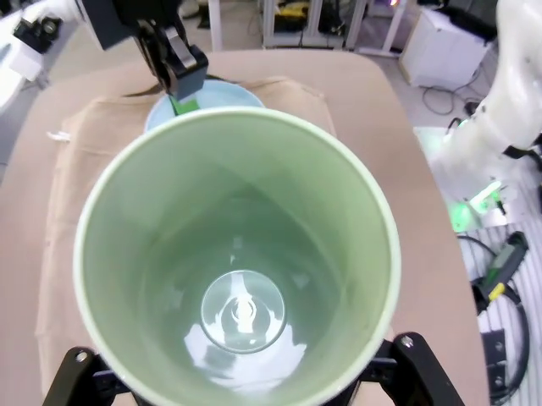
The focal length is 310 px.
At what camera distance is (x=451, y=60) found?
1564 mm

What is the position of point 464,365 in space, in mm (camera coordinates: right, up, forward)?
(215, -169, 251)

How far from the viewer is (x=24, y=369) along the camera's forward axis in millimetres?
223

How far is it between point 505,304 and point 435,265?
0.297 metres

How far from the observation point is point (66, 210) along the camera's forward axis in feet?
0.968

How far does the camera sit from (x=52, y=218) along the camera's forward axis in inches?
12.00

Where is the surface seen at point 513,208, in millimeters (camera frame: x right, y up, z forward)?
(541, 2, 513)

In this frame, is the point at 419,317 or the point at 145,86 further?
the point at 145,86

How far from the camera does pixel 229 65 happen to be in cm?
43.6

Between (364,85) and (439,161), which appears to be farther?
(439,161)

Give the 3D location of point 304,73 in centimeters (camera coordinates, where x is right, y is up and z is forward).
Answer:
(6.1, 20.8, 43.6)

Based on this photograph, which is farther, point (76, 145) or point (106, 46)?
point (76, 145)

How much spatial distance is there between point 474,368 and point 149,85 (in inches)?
22.24

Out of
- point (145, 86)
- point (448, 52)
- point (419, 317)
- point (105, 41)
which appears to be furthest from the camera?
point (448, 52)

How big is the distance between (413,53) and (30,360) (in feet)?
7.294

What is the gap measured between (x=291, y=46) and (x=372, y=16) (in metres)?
1.113

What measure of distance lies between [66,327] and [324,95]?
430mm

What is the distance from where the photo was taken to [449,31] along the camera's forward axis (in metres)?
1.366

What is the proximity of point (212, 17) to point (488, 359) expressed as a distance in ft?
6.121

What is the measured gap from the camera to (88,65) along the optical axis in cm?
179.4

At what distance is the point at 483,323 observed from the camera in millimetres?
406

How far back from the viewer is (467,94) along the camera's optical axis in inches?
70.52

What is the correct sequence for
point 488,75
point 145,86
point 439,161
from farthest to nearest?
point 488,75, point 439,161, point 145,86
